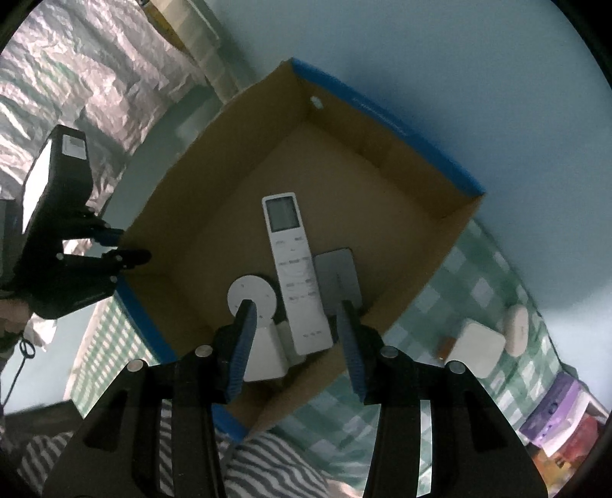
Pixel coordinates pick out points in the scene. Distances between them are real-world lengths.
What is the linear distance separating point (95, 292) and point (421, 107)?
0.322 metres

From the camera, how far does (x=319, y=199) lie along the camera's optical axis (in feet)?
0.914

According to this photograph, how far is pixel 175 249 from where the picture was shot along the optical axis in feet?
0.871

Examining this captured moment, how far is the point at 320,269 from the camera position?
0.236 meters

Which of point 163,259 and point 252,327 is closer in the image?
point 252,327

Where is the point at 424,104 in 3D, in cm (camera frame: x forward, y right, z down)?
(18.2, 12.9, -14.9)

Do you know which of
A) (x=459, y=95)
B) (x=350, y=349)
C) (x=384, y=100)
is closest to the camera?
(x=350, y=349)

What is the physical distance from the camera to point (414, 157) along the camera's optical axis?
0.191 metres

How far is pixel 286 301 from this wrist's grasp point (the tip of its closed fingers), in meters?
0.119

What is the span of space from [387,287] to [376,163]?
0.146 meters

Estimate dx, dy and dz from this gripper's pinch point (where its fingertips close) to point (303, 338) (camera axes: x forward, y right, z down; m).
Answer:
(0.107, 0.005, 0.055)

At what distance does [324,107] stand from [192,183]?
16.8 centimetres

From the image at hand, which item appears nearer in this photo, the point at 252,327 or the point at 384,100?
the point at 252,327

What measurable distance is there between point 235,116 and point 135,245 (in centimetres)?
16.2

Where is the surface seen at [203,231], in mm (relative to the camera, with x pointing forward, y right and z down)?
(290, -121, -25)

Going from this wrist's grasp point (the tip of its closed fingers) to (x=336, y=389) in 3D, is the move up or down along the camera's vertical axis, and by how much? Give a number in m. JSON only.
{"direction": "down", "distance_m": 0.132}

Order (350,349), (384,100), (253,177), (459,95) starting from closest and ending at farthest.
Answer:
(350,349), (459,95), (384,100), (253,177)

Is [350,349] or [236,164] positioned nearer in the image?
[350,349]

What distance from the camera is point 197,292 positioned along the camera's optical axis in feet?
0.936

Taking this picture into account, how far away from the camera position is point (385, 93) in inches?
8.35

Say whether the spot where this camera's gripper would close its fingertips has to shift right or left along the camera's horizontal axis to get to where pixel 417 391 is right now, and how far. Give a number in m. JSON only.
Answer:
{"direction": "right", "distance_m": 0.035}

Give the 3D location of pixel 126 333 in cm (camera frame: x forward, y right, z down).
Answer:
(32.4, -30.5, 14.6)

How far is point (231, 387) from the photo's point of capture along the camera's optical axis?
2.71 inches

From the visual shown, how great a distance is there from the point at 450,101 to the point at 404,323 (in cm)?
24.3

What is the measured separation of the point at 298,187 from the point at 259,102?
0.114 m

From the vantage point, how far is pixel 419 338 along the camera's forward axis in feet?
0.800

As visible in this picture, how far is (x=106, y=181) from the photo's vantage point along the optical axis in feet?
1.110
